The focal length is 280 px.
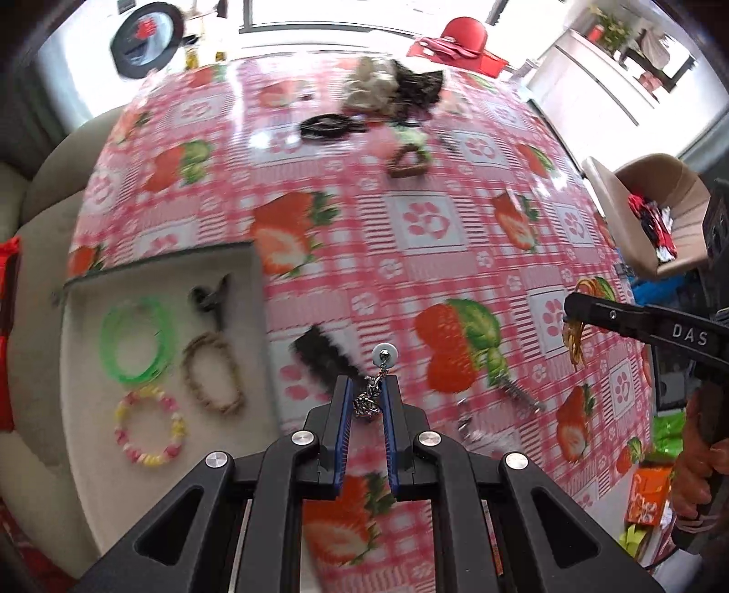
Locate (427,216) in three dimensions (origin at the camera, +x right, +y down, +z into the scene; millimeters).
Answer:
(59, -93, 261)

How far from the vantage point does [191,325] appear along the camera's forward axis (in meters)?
0.188

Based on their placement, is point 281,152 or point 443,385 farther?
point 281,152

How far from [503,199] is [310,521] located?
38.4 cm

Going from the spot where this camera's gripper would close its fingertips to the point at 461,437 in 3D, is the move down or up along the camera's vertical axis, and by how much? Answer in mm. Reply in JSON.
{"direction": "down", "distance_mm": 69}

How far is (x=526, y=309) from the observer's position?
25.3 cm

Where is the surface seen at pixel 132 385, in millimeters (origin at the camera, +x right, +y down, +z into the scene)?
(-190, 60, 163)

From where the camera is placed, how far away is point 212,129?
0.255m

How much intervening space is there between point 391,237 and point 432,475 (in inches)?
8.37

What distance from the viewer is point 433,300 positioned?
0.774 ft

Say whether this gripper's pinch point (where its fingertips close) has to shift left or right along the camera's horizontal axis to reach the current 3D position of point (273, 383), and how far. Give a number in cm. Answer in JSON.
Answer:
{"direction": "left", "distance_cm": 6.8}

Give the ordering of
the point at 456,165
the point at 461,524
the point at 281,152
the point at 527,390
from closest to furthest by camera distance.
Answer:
the point at 461,524 < the point at 527,390 < the point at 281,152 < the point at 456,165

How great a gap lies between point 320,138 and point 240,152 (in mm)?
91

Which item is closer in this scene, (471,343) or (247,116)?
(471,343)

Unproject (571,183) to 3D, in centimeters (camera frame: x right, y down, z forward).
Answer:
(35.3, -22.1, 35.5)

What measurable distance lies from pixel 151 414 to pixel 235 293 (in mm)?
122

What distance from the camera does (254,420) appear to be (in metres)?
0.179

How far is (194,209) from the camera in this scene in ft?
0.726

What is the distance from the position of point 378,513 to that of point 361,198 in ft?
0.906

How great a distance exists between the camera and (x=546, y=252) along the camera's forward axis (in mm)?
283

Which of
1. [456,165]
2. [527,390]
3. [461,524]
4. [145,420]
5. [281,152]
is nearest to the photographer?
[461,524]

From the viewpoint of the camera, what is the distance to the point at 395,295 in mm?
231

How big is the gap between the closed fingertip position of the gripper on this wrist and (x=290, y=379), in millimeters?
89

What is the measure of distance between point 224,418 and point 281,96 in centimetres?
39.0

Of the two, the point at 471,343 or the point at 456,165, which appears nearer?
the point at 471,343

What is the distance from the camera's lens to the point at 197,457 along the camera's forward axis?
16.1 cm

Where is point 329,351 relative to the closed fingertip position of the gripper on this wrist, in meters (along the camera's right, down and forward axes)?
(-0.028, -0.006, 0.072)
